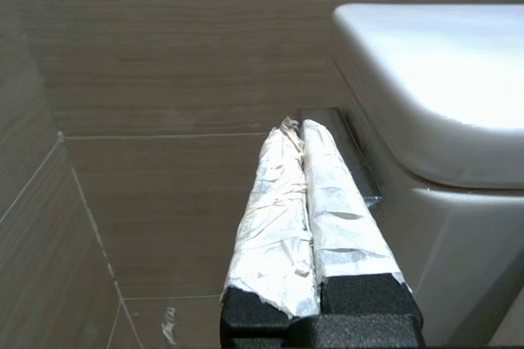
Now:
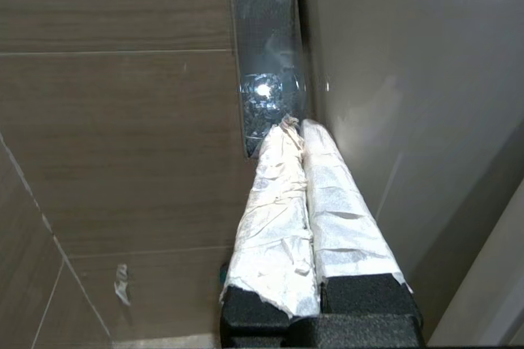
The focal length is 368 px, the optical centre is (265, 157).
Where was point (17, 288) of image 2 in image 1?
[90, 328]
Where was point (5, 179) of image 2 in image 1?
[85, 234]
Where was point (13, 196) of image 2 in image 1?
[90, 249]
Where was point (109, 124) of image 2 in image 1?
[173, 190]
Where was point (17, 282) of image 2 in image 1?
[90, 323]
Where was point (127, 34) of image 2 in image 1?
[194, 122]
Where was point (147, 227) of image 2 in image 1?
[196, 275]
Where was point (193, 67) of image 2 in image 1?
[246, 146]
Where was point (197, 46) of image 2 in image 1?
[250, 130]
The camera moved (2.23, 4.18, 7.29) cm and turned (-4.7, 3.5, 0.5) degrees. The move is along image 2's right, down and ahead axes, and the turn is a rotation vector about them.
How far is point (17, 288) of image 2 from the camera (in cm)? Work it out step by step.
In image 1: (90, 328)
Lens distortion: small
Corrected for the turn = (90, 328) rotated by (4.7, -3.5, -0.5) degrees = (70, 299)
Shift in x = 70 − 17 = 53 px
Pixels from centre = 70 − 265 = -195 px
Depth = (focal length × move right − pixels from centre × move ahead) ÷ shift = (368 × 2.23 − (-195) × 7.29) ÷ 53 = (820.64 − (-1421.55)) ÷ 53 = 2242.19 ÷ 53 = 42.3 cm
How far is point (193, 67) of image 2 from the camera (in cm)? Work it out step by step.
In image 1: (246, 146)
Lens distortion: small
Corrected for the turn = (246, 146) rotated by (4.7, -3.5, -0.5) degrees = (223, 116)
Shift in y = 116 − 67 = 49 px
Pixels from centre = 116 − 157 = -41 px
Depth = (focal length × move down − pixels from centre × move ahead) ÷ shift = (368 × 4.18 − (-41) × 7.29) ÷ 49 = (1538.24 − (-298.89)) ÷ 49 = 1837.13 ÷ 49 = 37.5 cm
